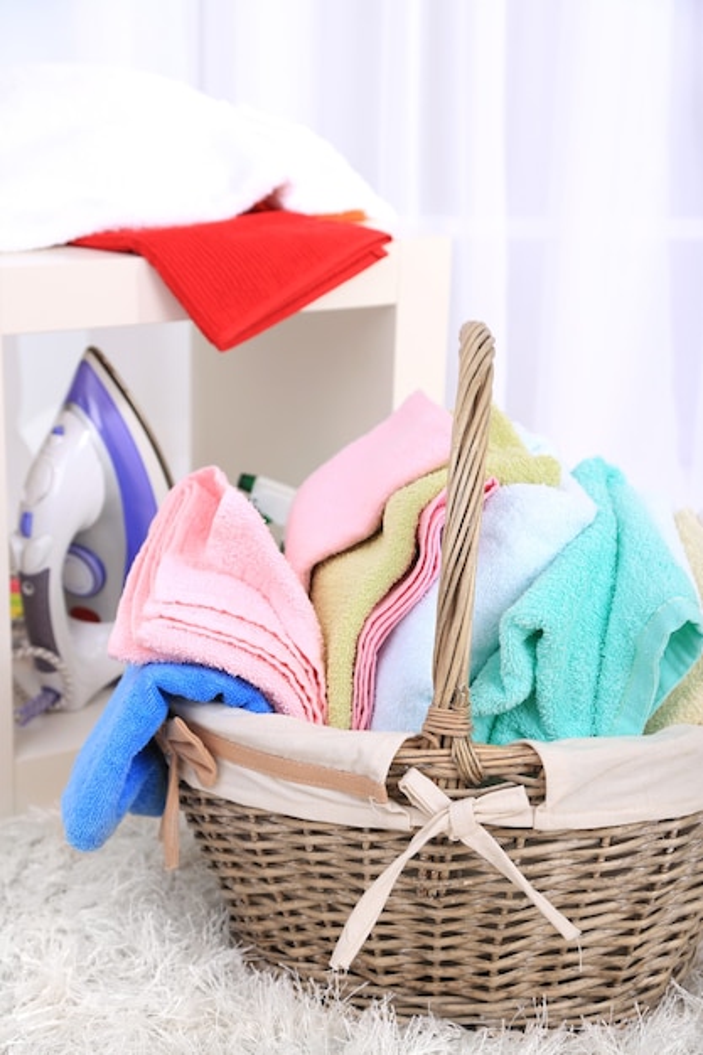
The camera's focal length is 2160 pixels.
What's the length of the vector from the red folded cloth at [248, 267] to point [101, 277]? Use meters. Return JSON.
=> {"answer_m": 0.119}
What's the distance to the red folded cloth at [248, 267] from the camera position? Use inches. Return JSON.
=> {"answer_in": 68.0}
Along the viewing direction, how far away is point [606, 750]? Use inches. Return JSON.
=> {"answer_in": 51.4}
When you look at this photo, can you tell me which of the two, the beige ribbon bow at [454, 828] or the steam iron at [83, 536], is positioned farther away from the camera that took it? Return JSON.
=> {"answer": "steam iron"}
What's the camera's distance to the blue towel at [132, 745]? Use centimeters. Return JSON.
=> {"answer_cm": 140.1}
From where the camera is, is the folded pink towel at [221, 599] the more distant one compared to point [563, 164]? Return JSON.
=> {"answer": false}
